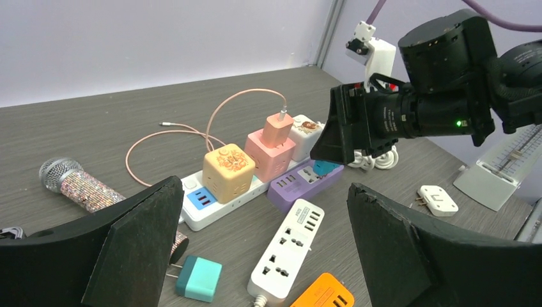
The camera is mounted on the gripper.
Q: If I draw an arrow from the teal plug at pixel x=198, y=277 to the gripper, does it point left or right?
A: Right
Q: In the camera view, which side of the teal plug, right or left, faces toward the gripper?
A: Right
